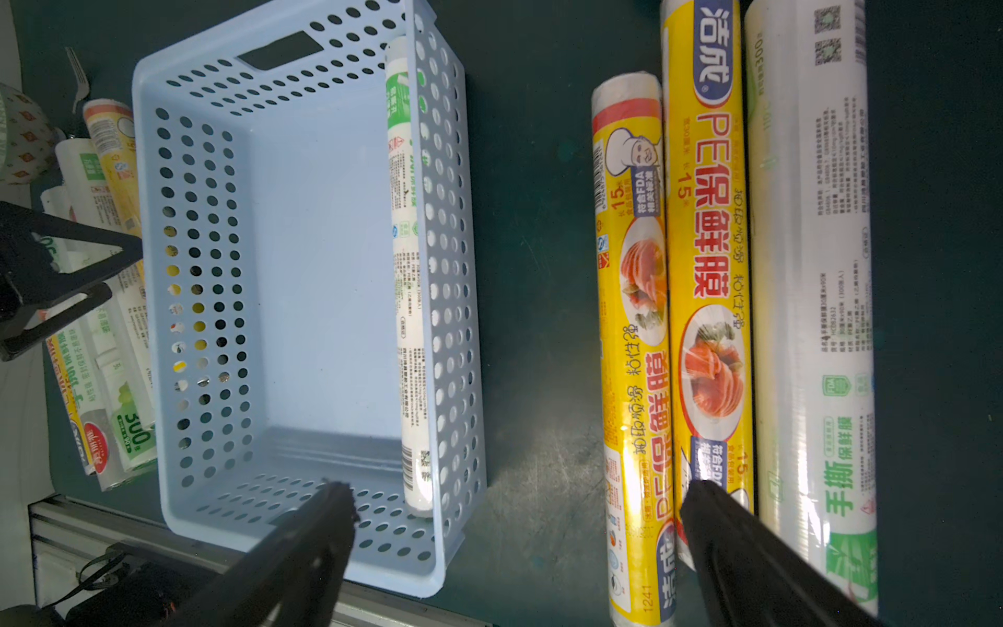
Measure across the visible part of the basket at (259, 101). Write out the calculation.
True span: about 25.7 cm
Edges: (149, 309), (476, 291)
Apparent span = sqrt((476 - 149)^2 + (309 - 291)^2) = 327 px
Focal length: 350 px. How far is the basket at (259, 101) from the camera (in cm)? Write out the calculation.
Depth = focal length * true span / apparent span = 350 * 25.7 / 327 = 27.5 cm
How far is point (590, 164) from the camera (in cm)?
24.5
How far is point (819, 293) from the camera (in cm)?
16.7
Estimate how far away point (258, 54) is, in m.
0.282
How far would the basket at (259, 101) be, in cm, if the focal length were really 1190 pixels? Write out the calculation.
Depth = focal length * true span / apparent span = 1190 * 25.7 / 327 = 93.5 cm
